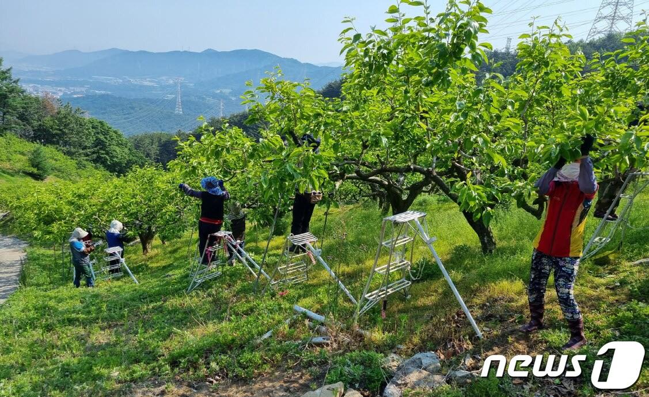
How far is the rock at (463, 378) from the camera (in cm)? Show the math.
Endpoints: (447, 374), (475, 379)
True size: about 29.8 cm
Size in the image = sqrt((475 - 447)^2 + (379 - 374)^2) = 28 px
Focal length: about 370 px
Distance = focal length * true size / size in the image = 370 * 29.8 / 28 = 393.8 cm
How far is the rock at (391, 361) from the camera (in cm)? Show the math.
Endpoints: (398, 354), (386, 369)
True size: about 21.6 cm
Size in the image = sqrt((398 - 386)^2 + (369 - 354)^2) = 19 px
Distance = focal length * true size / size in the image = 370 * 21.6 / 19 = 420.6 cm
